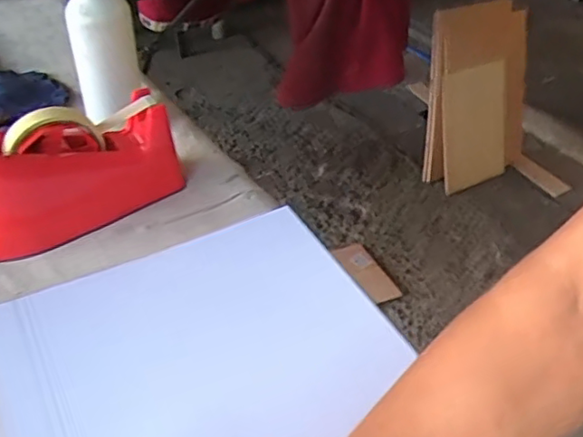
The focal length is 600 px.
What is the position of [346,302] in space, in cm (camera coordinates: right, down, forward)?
(4.8, 7.3, 53.1)

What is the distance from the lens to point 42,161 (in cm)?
53.6

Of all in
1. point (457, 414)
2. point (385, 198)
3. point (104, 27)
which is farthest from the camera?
point (385, 198)

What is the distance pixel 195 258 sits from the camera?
562mm

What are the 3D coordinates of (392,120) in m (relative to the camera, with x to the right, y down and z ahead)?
(0.378, -0.367, 2.278)

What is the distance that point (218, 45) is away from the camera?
2.70 meters

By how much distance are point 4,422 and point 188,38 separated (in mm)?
2332

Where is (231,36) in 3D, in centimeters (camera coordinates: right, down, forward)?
(-27.4, -82.9, 273.0)

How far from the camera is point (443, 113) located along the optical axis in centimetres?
178.7

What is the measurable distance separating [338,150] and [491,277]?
2.268 ft

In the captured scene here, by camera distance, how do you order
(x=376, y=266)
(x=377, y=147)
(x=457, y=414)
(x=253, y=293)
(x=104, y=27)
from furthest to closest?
(x=377, y=147) > (x=376, y=266) > (x=104, y=27) > (x=253, y=293) > (x=457, y=414)

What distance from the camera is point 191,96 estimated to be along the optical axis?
2297 millimetres

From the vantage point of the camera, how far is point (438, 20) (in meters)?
1.68

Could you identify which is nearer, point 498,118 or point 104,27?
point 104,27

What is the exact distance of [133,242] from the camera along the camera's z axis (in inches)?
22.84

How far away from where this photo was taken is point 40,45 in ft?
2.96

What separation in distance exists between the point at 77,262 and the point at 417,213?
137.3cm

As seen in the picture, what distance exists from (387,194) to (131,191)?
1.35 metres

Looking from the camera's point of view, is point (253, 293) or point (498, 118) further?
point (498, 118)

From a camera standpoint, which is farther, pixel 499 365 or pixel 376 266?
pixel 376 266

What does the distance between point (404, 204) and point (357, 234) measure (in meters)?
0.21

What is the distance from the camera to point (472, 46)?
1758 mm

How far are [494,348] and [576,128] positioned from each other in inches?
80.14
